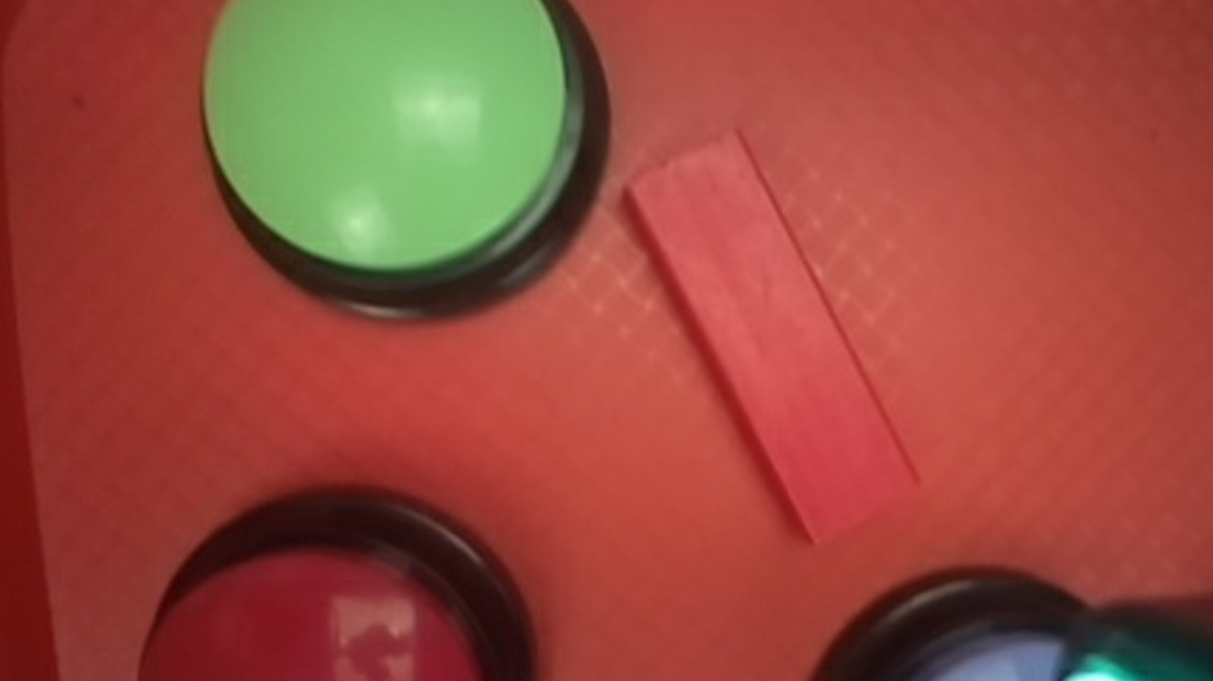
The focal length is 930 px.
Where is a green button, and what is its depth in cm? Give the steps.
Pixel: (392, 94)
Edge pixels: (215, 149), (559, 34)
Size in the image = sqrt((559 - 215)**2 + (149 - 34)**2) = 363 px
Physical size ~ 6.9 cm
Distance = focal length * physical size / size in the image = 930 * 6.9 / 363 = 17.7 cm
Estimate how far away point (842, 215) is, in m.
0.22
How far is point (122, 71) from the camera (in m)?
0.20
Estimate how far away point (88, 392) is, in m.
0.20
